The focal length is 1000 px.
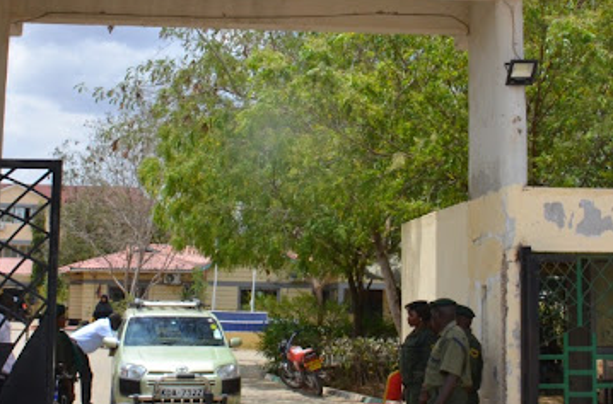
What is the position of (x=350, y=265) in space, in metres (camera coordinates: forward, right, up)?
(21.30, 0.94, -1.33)

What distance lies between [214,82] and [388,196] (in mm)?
6101

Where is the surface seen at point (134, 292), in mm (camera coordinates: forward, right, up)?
(34582, -5980, -3125)

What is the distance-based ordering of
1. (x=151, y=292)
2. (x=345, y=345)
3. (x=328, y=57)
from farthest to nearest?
(x=151, y=292), (x=345, y=345), (x=328, y=57)

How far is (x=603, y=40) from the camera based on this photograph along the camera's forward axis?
508 inches

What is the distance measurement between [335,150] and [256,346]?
1836 cm

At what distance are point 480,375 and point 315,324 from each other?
14908 millimetres

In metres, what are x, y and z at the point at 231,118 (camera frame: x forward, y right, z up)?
(15.67, -1.19, 1.32)

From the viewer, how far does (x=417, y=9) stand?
9902 millimetres

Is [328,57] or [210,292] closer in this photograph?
[328,57]

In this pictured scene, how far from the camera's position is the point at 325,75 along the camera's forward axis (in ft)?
42.9

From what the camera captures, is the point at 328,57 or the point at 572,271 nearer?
the point at 572,271

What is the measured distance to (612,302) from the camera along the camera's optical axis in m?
8.95

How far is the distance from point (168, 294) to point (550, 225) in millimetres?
39428

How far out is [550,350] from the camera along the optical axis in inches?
425

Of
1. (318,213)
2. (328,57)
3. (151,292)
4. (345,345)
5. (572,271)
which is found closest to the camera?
(572,271)

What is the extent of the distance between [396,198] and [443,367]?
5.58m

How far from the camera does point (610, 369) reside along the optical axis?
8634 millimetres

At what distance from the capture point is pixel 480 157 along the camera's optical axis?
9.52m

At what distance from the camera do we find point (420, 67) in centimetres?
1336

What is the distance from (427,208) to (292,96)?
2.43 meters

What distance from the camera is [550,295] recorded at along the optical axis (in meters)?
8.67

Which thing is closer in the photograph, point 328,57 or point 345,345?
point 328,57
